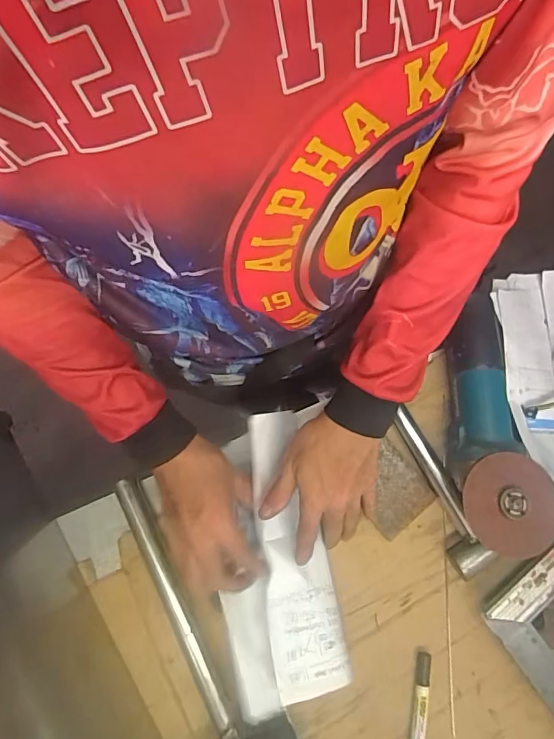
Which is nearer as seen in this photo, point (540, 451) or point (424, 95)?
point (424, 95)

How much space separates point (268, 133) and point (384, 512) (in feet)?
1.42

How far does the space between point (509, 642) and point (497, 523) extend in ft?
0.44

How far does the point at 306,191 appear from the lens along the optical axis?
0.737 feet

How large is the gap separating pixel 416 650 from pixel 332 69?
540 millimetres

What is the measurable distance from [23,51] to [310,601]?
480mm

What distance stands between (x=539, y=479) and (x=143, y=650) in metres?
0.45

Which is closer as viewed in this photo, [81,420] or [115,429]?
[115,429]

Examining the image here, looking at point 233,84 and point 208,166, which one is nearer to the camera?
point 233,84

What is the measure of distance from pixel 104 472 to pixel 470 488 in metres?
1.54

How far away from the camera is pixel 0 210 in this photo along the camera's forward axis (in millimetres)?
215

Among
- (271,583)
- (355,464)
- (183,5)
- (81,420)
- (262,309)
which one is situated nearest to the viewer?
(183,5)

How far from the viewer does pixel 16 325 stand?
0.39 m

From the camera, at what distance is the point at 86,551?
0.55m

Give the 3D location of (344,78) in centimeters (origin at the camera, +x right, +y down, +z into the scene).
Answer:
(2.7, -11.5, 17.7)

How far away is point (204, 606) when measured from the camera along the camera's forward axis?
1.678 ft

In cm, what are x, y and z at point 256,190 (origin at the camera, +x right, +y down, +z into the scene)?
(-0.8, -8.3, 21.4)

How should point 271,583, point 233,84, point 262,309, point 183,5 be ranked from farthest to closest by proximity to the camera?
1. point 271,583
2. point 262,309
3. point 233,84
4. point 183,5

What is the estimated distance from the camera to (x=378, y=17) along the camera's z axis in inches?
6.26

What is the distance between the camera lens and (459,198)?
1.038 feet

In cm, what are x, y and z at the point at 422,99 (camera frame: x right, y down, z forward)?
(6.6, -12.2, 19.8)

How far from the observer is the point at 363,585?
1.693ft

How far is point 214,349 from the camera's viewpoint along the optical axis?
0.40 metres
